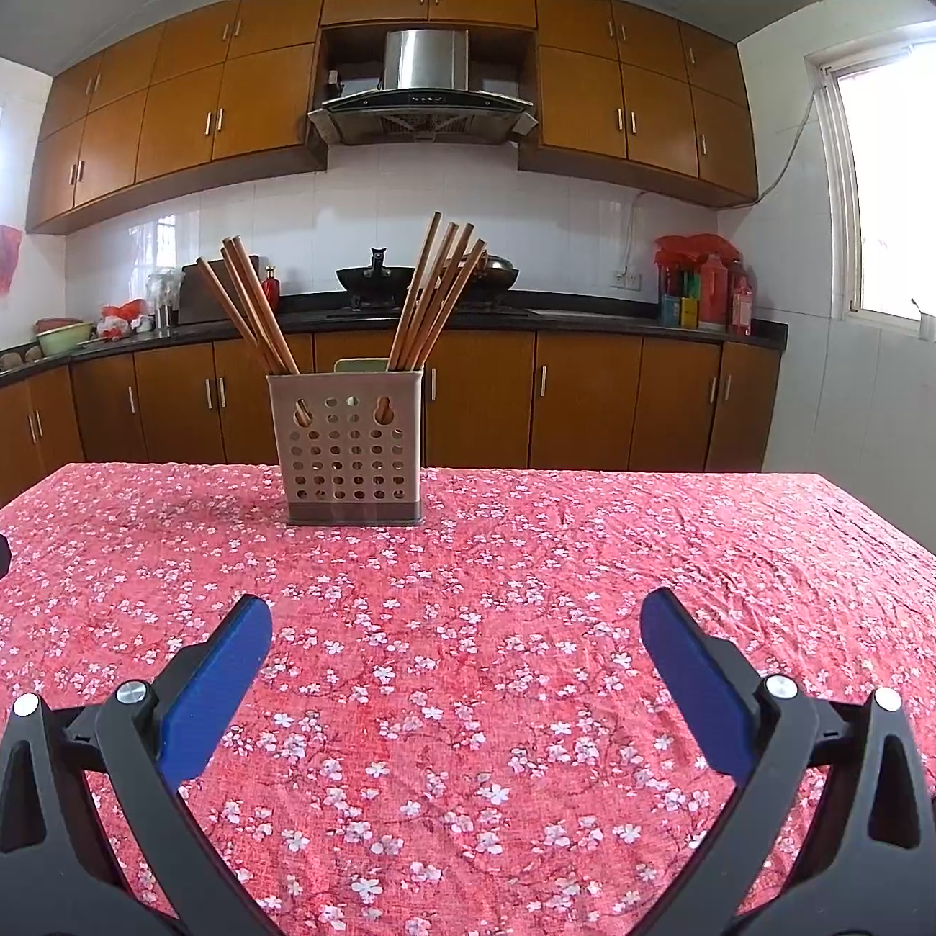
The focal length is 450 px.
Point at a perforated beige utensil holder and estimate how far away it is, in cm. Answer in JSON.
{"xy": [348, 433], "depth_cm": 37.1}
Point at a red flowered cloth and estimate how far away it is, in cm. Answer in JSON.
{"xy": [459, 742], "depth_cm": 19.6}
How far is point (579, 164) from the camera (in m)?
1.554
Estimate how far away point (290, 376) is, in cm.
34.3
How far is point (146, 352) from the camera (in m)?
1.336
